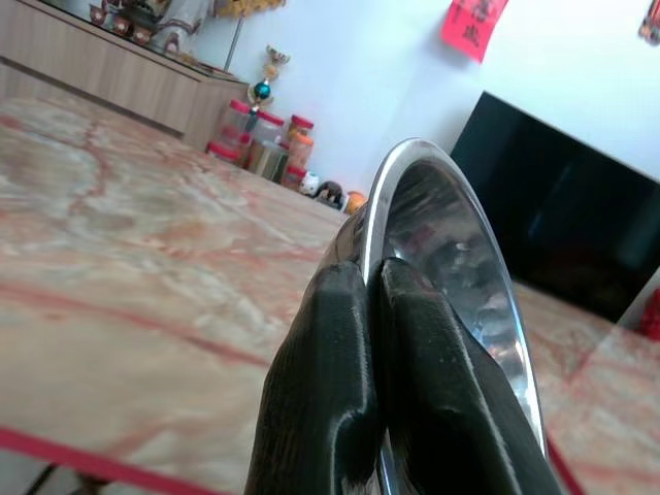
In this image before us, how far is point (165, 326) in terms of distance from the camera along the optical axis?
0.39 meters

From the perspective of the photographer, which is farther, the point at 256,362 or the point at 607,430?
the point at 607,430

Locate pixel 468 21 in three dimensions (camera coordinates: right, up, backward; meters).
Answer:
(0.494, 0.823, -1.519)

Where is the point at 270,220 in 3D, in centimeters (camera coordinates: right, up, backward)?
(-11.6, 4.9, -78.0)

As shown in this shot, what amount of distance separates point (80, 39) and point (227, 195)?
652mm

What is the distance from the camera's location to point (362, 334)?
6.5cm

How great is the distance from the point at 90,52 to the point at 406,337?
127.6 cm

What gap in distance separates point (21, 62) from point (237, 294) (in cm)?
104.3

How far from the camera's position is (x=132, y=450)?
0.27 meters

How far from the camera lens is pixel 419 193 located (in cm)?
17.7

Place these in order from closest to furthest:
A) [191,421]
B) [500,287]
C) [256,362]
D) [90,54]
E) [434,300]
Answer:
[434,300] < [500,287] < [191,421] < [256,362] < [90,54]

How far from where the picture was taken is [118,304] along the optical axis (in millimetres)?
384

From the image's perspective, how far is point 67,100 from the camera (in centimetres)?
90.3

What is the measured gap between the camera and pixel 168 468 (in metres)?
0.27

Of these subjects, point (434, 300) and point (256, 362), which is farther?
point (256, 362)

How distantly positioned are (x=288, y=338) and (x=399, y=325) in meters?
0.02

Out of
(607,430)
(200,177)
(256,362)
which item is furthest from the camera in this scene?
(200,177)

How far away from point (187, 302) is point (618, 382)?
32.16 inches

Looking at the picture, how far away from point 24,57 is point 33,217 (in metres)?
0.89

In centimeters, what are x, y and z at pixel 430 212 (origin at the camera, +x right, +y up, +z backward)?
(4.4, 1.5, -18.9)

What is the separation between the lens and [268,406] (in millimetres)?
62

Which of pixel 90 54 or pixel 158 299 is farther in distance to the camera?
pixel 90 54

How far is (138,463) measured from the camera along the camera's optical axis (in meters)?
0.26
